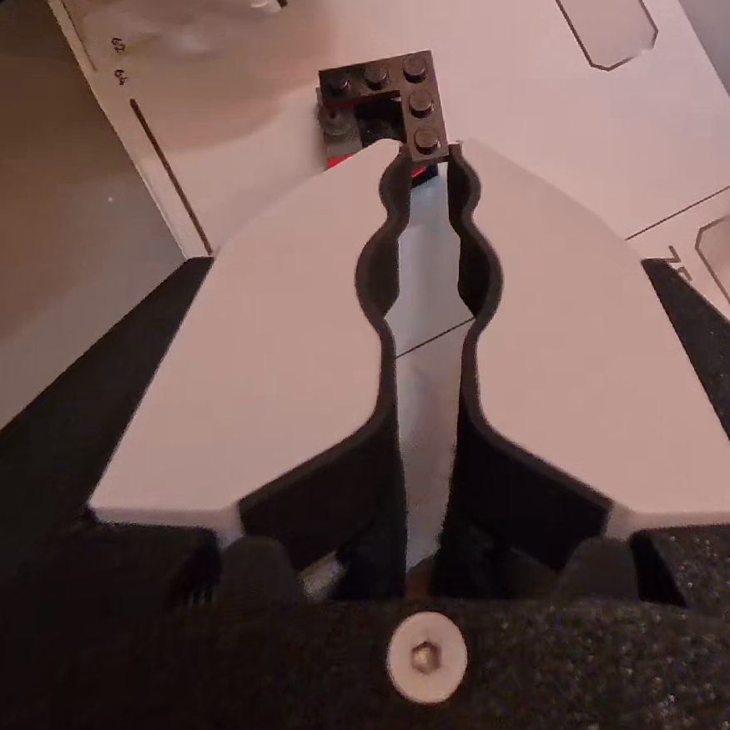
Need the closer of the surface at (615, 68) and the surface at (85, 73) to the camera. surface at (615, 68)
please estimate depth for the surface at (403, 280)
Give it in m. Digits only. 0.157
What distance separates the surface at (219, 349) from the camera (m)? Digits only. 0.085
How far do you reckon the surface at (403, 280) is from the surface at (320, 370) (m)? Digits only. 0.079
